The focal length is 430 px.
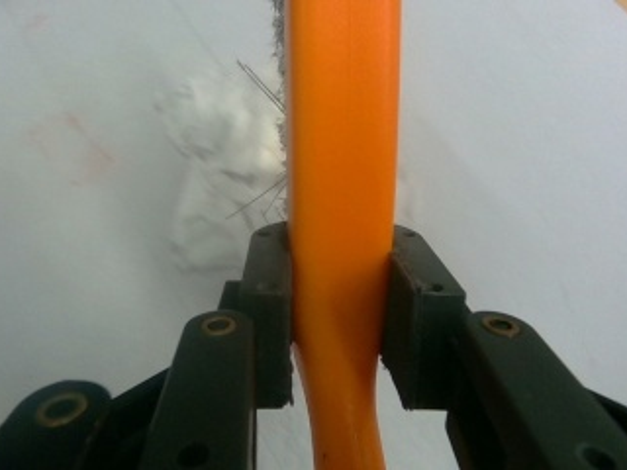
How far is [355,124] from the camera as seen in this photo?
84 millimetres

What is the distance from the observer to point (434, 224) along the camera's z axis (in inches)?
9.56

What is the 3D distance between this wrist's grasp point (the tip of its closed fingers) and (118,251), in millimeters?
140

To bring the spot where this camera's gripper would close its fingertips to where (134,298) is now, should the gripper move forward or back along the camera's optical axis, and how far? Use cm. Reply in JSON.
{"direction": "forward", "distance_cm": 8.9}

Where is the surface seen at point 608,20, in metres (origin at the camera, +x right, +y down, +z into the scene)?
(0.221, -0.161, 0.327)

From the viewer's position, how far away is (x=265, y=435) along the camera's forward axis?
0.628 feet

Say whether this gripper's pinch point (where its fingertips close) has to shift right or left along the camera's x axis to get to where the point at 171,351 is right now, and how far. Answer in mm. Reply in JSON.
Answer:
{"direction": "left", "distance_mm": 71}

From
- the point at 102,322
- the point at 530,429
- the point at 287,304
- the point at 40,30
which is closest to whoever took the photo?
the point at 530,429

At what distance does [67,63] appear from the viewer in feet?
0.80

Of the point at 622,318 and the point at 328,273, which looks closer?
the point at 328,273

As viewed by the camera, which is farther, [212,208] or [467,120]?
[467,120]

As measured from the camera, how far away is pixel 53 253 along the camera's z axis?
0.20m

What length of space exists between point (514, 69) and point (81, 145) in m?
0.28

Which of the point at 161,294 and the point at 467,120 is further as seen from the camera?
the point at 467,120

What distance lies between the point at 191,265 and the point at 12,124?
0.421 feet

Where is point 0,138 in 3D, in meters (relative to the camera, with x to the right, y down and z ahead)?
(-0.169, -0.052, 0.221)

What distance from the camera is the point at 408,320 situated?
0.260 feet

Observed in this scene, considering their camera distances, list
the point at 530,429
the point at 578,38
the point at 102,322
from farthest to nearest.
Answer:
1. the point at 578,38
2. the point at 102,322
3. the point at 530,429

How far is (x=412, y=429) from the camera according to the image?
0.667ft

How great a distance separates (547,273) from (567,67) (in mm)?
157

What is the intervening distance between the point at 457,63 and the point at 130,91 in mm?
210

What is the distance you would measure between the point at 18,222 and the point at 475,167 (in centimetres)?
25.4

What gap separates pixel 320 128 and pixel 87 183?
18.2 centimetres

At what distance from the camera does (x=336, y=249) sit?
0.09 metres

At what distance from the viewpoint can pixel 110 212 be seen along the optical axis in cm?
21.6

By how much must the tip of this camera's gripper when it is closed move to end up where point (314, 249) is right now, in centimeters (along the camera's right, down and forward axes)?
(-0.4, -0.3, -2.4)

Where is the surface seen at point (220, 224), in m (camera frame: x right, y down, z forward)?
(-0.049, -0.006, 0.223)
